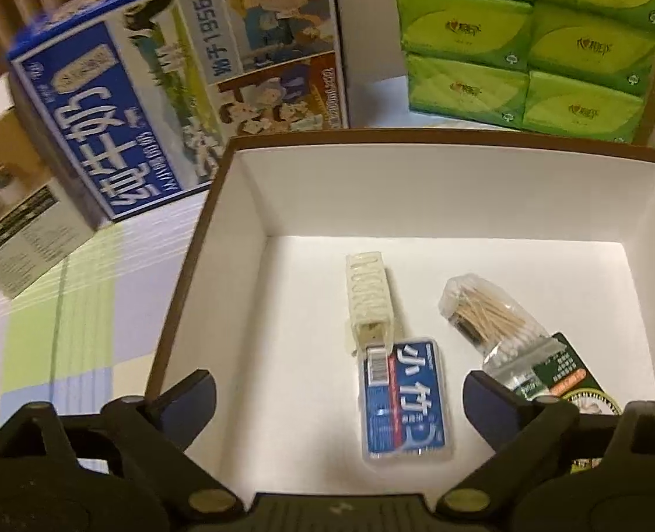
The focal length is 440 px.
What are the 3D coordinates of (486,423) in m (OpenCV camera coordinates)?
(0.048, 0.049, 0.121)

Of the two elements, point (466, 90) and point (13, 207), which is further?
point (466, 90)

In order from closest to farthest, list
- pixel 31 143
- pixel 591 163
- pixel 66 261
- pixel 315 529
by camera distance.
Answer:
pixel 315 529 → pixel 591 163 → pixel 31 143 → pixel 66 261

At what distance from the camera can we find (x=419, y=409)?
260 millimetres

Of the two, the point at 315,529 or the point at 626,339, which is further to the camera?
the point at 626,339

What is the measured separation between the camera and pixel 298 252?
1.244 feet

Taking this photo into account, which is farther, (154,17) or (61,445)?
(154,17)

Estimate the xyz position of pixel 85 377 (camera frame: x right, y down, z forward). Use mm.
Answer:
(-215, 98, 333)

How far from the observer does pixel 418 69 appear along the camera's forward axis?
1.382 feet

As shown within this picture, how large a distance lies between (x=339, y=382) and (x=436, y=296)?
0.104m

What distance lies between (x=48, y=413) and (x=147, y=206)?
0.387 m

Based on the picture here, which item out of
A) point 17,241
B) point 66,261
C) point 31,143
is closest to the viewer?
point 31,143

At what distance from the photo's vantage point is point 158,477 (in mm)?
66

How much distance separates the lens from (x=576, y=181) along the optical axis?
0.288m

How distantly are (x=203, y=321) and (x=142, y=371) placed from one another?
11.9 cm

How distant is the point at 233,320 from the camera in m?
0.310

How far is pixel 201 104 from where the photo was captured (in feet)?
1.171

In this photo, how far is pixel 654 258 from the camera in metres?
0.282

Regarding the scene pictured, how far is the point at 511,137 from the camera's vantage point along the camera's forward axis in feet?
0.892

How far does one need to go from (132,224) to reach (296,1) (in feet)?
0.912

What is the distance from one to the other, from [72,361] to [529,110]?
52.4cm

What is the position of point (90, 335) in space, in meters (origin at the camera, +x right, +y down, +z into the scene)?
(-0.220, 0.064, 0.356)

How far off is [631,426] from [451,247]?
0.297 metres
